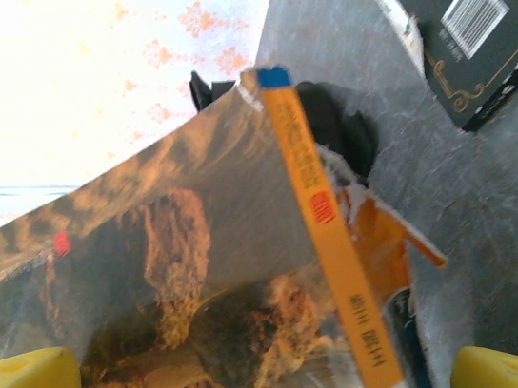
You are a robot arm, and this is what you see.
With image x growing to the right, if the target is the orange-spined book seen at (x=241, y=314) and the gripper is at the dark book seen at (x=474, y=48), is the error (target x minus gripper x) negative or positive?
Negative.
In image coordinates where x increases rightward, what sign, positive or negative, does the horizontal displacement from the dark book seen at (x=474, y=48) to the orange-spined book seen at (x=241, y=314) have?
Negative.
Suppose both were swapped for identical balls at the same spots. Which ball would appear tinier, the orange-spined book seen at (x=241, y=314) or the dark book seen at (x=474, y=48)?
The dark book.
